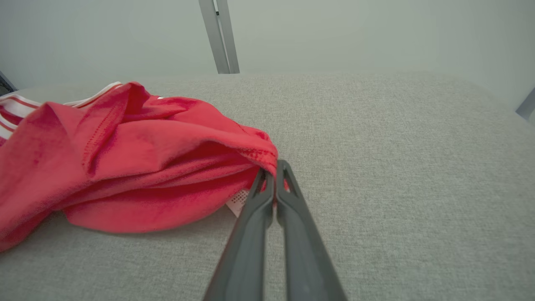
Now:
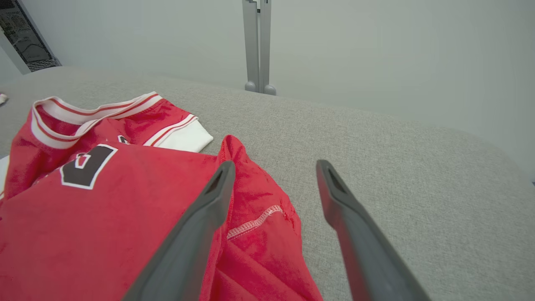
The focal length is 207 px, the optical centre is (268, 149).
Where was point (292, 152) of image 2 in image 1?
[267, 111]
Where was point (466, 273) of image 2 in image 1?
[455, 178]
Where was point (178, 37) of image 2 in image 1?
[140, 42]
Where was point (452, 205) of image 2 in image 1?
[430, 126]
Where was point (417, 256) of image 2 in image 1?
[404, 172]
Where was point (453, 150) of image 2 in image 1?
[422, 84]
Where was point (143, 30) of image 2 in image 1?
[102, 42]
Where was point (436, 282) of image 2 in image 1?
[428, 190]
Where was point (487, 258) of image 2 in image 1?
[473, 163]
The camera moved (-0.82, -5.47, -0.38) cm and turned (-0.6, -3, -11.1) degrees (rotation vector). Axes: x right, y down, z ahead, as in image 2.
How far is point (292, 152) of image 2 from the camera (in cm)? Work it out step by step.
In image 1: (267, 111)
Lens distortion: small
Without the rotation = (267, 111) rotated by (0.6, 3, 11.1) degrees = (285, 110)
Disparity in y = 110 - 152 = -42 px
Pixels from centre = 110 - 149 = -39 px
Depth = (focal length * move down - pixels from centre * move ahead) / disparity = (207 * (-5.47) - (-39) * (-0.38)) / (-42) = (-1132.29 - 14.82) / (-42) = -1147.11 / (-42) = 27.3 cm
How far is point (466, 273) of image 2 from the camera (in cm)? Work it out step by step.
In image 1: (455, 178)
Lens distortion: too large to triangulate
Depth by eye ~ 17.7 cm
